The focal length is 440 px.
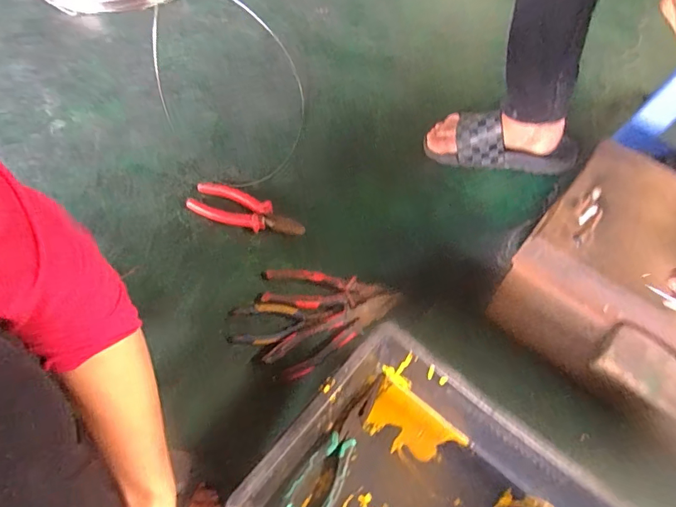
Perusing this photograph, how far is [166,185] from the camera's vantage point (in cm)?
72.8

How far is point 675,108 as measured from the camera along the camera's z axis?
28.08 inches

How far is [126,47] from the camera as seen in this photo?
0.917 m

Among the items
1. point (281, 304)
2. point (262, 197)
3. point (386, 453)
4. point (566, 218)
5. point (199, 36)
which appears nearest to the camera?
point (566, 218)

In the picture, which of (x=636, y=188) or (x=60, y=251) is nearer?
(x=60, y=251)

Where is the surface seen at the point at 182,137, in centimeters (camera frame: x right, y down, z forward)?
(-28.5, -21.2, 80.8)

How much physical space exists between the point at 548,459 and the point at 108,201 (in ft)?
2.267

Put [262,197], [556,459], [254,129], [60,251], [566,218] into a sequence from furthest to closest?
[254,129] > [262,197] > [566,218] > [556,459] > [60,251]

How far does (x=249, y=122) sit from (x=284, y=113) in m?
0.069

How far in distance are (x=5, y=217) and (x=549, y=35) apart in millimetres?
719

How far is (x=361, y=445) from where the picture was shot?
0.535m

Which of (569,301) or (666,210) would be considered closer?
(666,210)

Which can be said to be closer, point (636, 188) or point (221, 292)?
point (636, 188)

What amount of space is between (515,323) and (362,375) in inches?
10.02

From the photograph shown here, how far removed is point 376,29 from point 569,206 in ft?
2.144

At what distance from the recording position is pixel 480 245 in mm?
716

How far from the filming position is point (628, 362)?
552 mm

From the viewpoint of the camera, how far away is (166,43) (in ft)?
3.000

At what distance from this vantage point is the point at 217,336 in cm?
59.0

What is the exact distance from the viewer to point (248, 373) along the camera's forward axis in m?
0.565

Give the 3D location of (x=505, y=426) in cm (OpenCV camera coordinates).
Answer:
(16.8, 17.3, 44.1)

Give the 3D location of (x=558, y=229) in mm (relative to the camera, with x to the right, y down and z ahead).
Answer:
(240, -26, 478)

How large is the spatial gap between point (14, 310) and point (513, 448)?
1.494 feet
